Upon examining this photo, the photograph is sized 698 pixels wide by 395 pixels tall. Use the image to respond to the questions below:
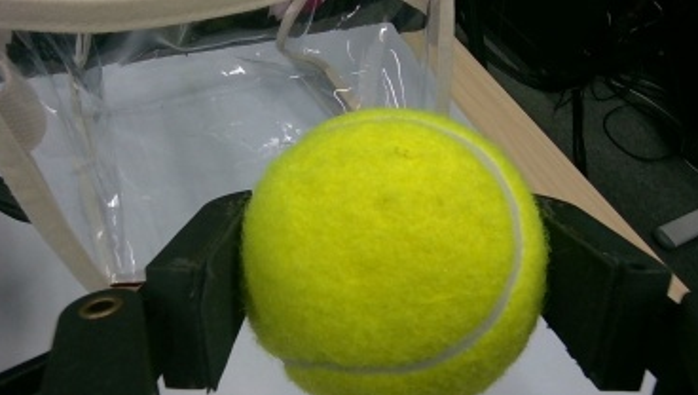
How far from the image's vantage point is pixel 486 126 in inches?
18.13

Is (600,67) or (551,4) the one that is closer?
(551,4)

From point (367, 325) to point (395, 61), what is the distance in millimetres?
436

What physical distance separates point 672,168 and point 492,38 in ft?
2.568

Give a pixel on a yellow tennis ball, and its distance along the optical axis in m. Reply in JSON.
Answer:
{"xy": [393, 261], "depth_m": 0.072}

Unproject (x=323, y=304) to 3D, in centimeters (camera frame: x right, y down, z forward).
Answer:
(-0.4, 1.9, 7.2)

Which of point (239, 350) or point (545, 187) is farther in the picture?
point (545, 187)

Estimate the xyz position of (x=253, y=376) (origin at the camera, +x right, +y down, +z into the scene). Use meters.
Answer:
(-0.061, 0.115, 0.264)

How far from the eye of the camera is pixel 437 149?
7.9cm

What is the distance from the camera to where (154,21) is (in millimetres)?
126

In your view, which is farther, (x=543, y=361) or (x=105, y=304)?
(x=543, y=361)

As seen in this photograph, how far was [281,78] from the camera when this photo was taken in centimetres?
42.6

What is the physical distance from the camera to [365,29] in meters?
0.487

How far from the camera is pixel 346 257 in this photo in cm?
7.3

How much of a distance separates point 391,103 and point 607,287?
1.229 feet

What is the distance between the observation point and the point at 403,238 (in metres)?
0.072

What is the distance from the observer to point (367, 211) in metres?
0.074
